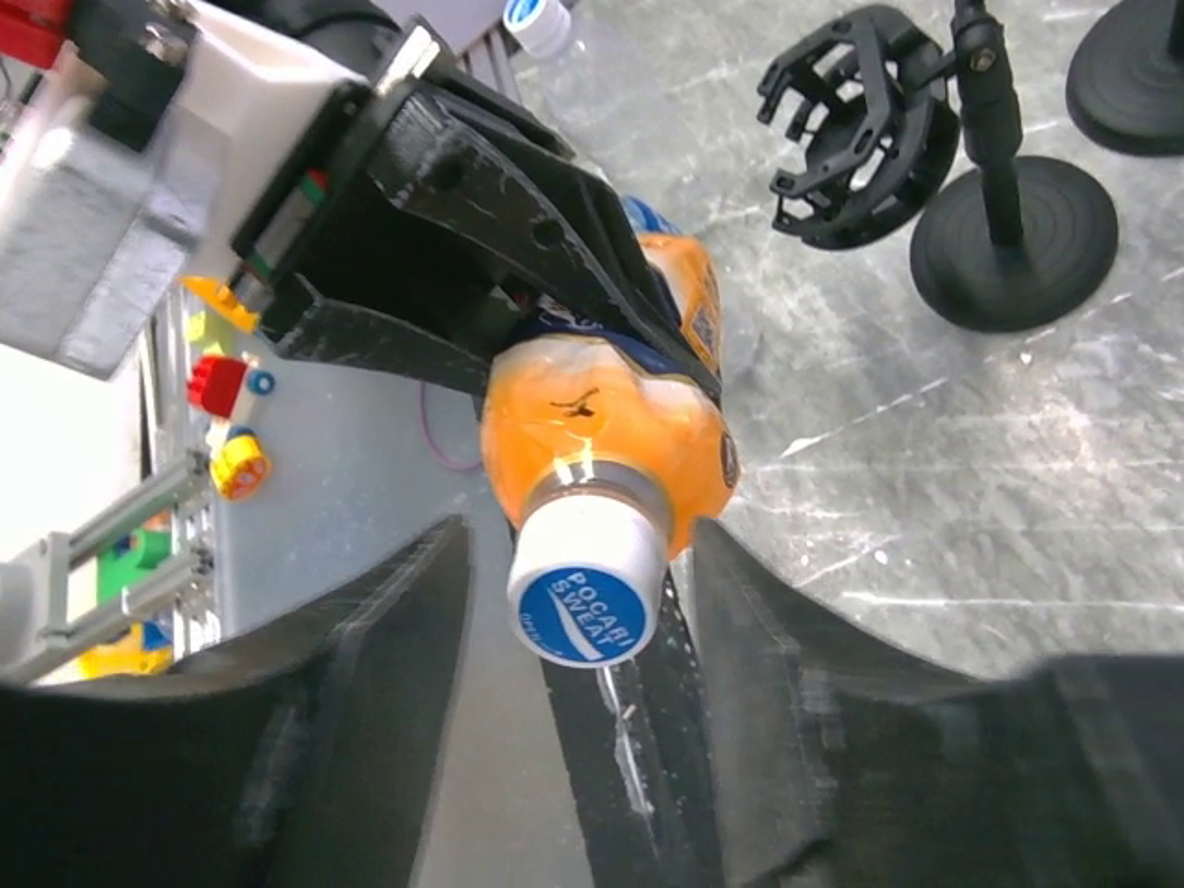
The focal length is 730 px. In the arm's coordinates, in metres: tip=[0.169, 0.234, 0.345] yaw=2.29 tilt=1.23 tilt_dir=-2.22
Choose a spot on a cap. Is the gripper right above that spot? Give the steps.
Cap: pixel (589, 555)
Going straight down, the gripper lands at: (579, 530)
Offset right in the picture ≈ 0.010 m
Offset up in the picture ≈ -0.008 m
Picture right, in the arm's axes = (cos(yaw), sin(yaw)) = (cos(2.29), sin(2.29)) = (-0.659, 0.752)
Picture up, in the arm's axes = (-sin(yaw), cos(yaw)) = (-0.752, -0.659)
Move = offset right × picture right + offset up × picture up = 0.010 × (-0.659, 0.752) + (-0.008) × (-0.752, -0.659) = (-0.001, 0.013) m
New position = tip + move = (0.169, 0.234) + (-0.001, 0.013) = (0.168, 0.247) m
Length of the move = √((-0.001)² + 0.013²) = 0.013 m
Lined up (within 0.02 m)? 0.013 < 0.02, so yes
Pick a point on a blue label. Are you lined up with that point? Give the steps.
Blue label: pixel (581, 615)
Going straight down, the gripper lands at: (579, 530)
Offset right in the picture ≈ 0.005 m
Offset up in the picture ≈ -0.018 m
Picture right, in the arm's axes = (cos(yaw), sin(yaw)) = (cos(2.29), sin(2.29)) = (-0.659, 0.752)
Picture up, in the arm's axes = (-sin(yaw), cos(yaw)) = (-0.752, -0.659)
Move = offset right × picture right + offset up × picture up = 0.005 × (-0.659, 0.752) + (-0.018) × (-0.752, -0.659) = (0.010, 0.016) m
New position = tip + move = (0.169, 0.234) + (0.010, 0.016) = (0.179, 0.250) m
Length of the move = √(0.010² + 0.016²) = 0.019 m
Lined up (within 0.02 m)? 0.019 < 0.02, so yes
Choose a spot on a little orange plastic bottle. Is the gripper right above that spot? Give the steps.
Little orange plastic bottle: pixel (605, 448)
Going straight down, the gripper lands at: (579, 530)
Offset right in the picture ≈ 0.005 m
Offset up in the picture ≈ 0.017 m
Picture right, in the arm's axes = (cos(yaw), sin(yaw)) = (cos(2.29), sin(2.29)) = (-0.659, 0.752)
Picture up, in the arm's axes = (-sin(yaw), cos(yaw)) = (-0.752, -0.659)
Move = offset right × picture right + offset up × picture up = 0.005 × (-0.659, 0.752) + 0.017 × (-0.752, -0.659) = (-0.016, -0.007) m
New position = tip + move = (0.169, 0.234) + (-0.016, -0.007) = (0.153, 0.227) m
Length of the move = √((-0.016)² + (-0.007)²) = 0.017 m
Lined up (within 0.02 m)? 0.017 < 0.02, so yes
